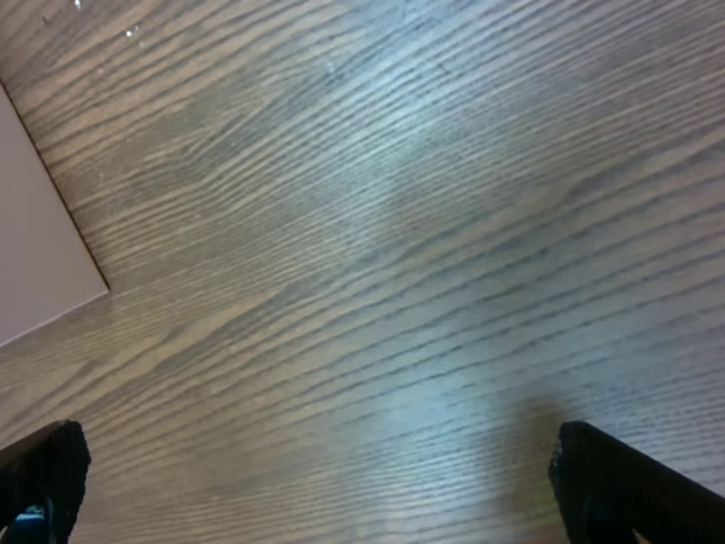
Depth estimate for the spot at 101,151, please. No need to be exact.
The spot at 101,151 sits 26 cm from the camera.

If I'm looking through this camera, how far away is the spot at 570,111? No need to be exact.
The z-distance from the camera to the spot at 570,111 is 22 cm.

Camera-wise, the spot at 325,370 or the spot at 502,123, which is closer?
Looking at the spot at 325,370 and the spot at 502,123, what sits nearer the lens is the spot at 502,123.

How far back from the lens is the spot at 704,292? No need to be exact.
The spot at 704,292 sits 23 cm from the camera.

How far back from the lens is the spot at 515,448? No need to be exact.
Relative to the camera, the spot at 515,448 sits at a depth of 27 cm.

